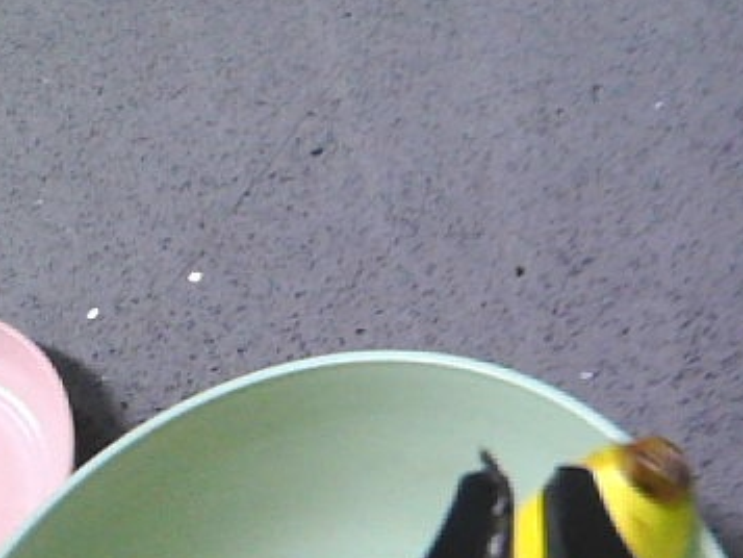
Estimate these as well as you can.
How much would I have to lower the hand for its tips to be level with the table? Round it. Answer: 21 cm
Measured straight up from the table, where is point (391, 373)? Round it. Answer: 9 cm
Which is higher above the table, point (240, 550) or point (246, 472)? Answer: point (246, 472)
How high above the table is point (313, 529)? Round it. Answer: 4 cm
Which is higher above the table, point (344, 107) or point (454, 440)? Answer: point (454, 440)
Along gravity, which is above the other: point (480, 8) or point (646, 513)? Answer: point (646, 513)
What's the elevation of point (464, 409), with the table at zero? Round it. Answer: 8 cm
